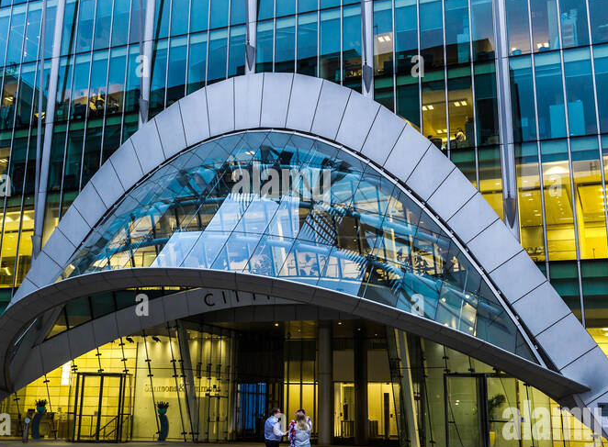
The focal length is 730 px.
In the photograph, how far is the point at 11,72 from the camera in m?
34.3

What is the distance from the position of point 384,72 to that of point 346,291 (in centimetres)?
1032

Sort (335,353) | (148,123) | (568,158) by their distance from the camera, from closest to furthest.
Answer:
(568,158) < (148,123) < (335,353)

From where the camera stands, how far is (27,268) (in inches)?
1221

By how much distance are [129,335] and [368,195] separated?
11917mm

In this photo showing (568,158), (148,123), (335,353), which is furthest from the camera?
(335,353)

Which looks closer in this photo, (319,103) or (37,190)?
(319,103)

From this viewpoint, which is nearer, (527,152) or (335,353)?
(527,152)

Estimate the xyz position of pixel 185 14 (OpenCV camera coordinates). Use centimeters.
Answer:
(-511, -904, 3165)

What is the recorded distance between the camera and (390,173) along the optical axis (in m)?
25.7

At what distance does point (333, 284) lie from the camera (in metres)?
20.7

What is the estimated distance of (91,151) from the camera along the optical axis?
1241 inches

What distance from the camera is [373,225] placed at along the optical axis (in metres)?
23.4

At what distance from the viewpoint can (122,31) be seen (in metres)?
32.5

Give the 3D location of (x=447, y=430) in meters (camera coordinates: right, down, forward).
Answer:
(5.17, 7.49, 26.60)

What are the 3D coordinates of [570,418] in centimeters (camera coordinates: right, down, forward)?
(865, 633, 2408)

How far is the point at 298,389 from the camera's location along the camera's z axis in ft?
119

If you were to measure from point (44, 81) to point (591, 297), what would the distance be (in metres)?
24.9

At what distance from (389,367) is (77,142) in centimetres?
1690

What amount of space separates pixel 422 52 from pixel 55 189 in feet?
54.5

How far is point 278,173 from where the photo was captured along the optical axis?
81.8 feet

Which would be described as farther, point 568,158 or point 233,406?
point 233,406

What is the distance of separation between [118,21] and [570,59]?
63.1 feet
